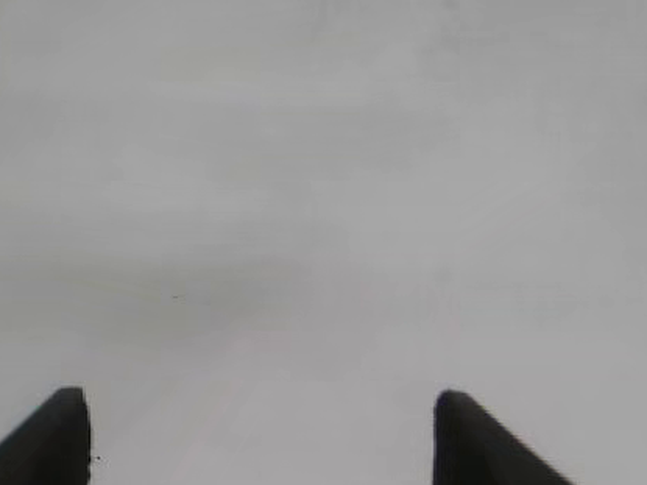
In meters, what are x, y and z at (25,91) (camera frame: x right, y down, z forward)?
(-0.141, -0.072, 0.370)

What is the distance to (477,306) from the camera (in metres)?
0.342

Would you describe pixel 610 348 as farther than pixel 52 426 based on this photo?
Yes

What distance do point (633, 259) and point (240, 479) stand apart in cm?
19.2

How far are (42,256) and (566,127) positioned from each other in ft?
0.808

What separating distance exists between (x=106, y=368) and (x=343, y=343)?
0.317 feet

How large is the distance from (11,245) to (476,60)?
0.236 meters

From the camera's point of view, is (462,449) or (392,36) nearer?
(462,449)

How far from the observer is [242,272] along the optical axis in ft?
1.113

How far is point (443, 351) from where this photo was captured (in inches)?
13.07

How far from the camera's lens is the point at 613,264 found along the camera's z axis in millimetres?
356

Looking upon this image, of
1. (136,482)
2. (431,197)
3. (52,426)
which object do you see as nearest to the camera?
(52,426)

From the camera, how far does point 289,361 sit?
324 mm

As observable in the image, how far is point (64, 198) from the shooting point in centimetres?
34.7

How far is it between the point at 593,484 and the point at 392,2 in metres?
0.245

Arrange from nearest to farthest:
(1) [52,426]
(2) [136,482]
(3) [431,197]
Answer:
(1) [52,426]
(2) [136,482]
(3) [431,197]

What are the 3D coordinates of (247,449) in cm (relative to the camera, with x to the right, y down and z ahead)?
(-3.0, 8.0, 30.8)

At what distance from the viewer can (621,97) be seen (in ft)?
1.298

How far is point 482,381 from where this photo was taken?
1.077 ft

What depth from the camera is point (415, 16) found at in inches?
16.09

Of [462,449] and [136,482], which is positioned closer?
[462,449]

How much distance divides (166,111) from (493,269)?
0.166m

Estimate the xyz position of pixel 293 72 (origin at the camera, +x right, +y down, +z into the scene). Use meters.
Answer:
(-0.014, -0.083, 0.387)
